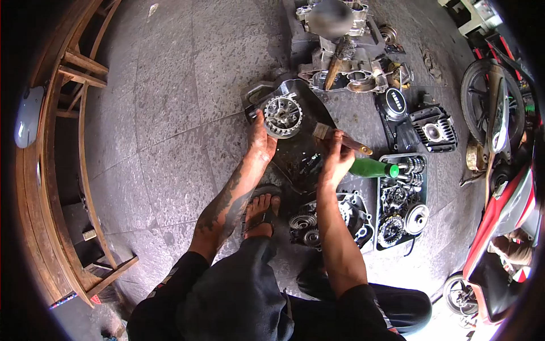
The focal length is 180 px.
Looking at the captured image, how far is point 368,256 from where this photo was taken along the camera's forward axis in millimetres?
564

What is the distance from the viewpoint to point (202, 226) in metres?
0.314

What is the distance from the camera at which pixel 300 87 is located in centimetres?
47.6

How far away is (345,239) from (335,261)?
4.8 cm

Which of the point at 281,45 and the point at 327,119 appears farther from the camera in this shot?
the point at 281,45

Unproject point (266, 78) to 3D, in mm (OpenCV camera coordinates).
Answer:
(-47, -293, 505)

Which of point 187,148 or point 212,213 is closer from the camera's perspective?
point 212,213

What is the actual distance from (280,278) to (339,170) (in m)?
0.461

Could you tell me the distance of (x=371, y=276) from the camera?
0.588 meters

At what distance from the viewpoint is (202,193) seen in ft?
1.710

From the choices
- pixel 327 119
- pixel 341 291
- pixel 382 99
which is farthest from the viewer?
pixel 382 99

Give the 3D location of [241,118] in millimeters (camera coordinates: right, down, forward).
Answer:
(-119, -156, 507)

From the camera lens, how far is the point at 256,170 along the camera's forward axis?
0.361 metres

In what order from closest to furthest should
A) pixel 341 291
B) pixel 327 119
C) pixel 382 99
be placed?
pixel 341 291, pixel 327 119, pixel 382 99

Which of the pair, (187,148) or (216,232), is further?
(187,148)

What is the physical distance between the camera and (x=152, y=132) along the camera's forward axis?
0.495 m

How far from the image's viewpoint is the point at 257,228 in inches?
18.87

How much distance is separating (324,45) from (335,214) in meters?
0.401

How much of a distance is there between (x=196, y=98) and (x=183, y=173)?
9.91 inches

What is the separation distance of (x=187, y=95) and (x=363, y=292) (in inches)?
28.35

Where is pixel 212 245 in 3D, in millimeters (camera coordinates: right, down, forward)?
(-140, 157, 317)

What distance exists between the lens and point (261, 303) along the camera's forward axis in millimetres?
133

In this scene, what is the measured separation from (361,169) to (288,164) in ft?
0.712
